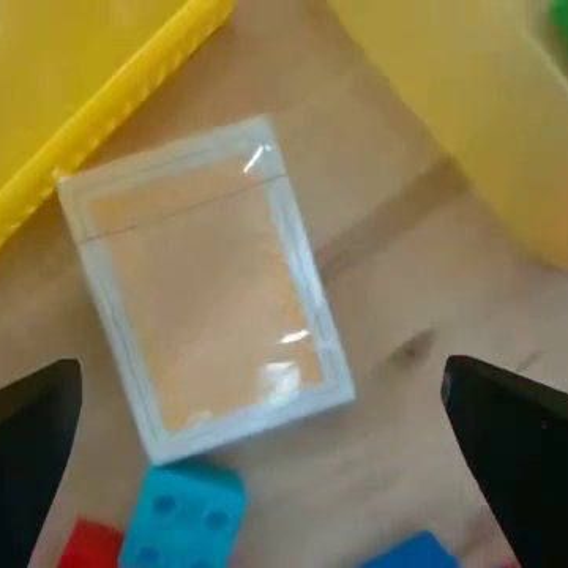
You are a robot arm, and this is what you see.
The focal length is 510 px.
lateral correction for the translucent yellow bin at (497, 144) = right
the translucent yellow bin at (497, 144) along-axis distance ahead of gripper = 57 millimetres
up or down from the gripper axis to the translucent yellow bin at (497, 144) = up
